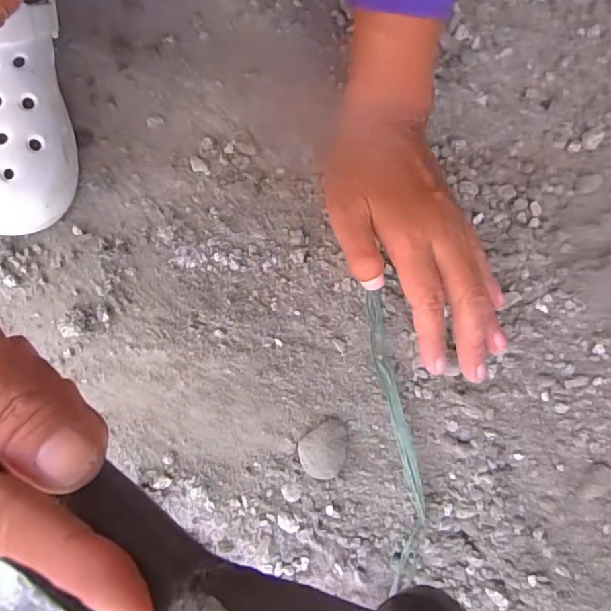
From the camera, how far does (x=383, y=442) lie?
0.350 m

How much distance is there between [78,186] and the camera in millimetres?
378

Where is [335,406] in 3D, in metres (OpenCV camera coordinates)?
(0.020, 0.067, 0.353)

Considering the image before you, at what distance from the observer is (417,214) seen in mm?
295

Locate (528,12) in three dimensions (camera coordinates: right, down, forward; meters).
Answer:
(0.182, -0.239, 0.426)

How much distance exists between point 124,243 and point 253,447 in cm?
16.7

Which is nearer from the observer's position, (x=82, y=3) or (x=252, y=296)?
(x=252, y=296)

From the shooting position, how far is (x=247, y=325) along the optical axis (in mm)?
361

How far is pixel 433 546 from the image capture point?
338 mm

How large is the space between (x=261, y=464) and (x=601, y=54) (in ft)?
1.361

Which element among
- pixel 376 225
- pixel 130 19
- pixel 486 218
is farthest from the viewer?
pixel 130 19

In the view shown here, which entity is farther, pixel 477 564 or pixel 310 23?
pixel 310 23

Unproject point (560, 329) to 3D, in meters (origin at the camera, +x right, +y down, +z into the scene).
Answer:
(0.164, 0.015, 0.340)

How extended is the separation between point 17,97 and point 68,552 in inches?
12.60

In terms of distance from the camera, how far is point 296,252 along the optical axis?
370 millimetres

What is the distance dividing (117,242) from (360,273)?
183 millimetres

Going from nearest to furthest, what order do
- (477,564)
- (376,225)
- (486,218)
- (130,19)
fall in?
(376,225)
(477,564)
(486,218)
(130,19)

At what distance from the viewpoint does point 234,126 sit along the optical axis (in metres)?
0.394

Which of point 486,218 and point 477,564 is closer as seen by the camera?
point 477,564

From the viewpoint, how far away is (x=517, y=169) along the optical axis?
15.51 inches

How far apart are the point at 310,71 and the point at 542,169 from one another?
19.4cm

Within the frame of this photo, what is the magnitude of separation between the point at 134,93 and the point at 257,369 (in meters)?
0.232

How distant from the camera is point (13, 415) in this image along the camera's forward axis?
0.141 m
